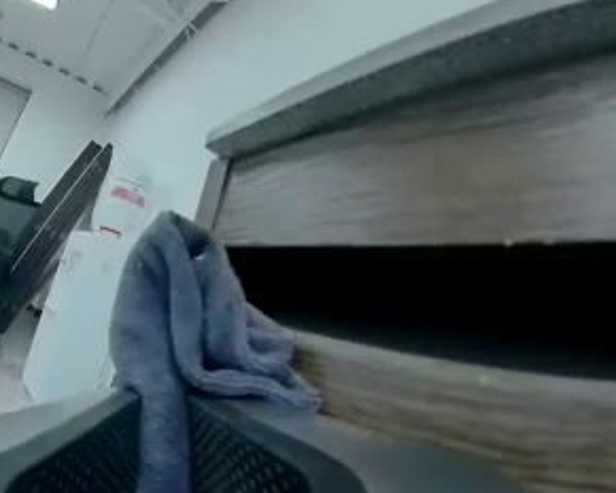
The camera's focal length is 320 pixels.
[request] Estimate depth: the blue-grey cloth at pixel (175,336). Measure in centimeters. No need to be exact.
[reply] 9 centimeters, roughly.
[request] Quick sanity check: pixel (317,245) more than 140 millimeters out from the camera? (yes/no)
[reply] No.
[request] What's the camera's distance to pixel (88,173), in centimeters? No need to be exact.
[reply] Around 184 centimeters.
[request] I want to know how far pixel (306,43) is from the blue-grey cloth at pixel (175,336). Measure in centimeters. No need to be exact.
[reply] Somewhere around 124 centimeters.
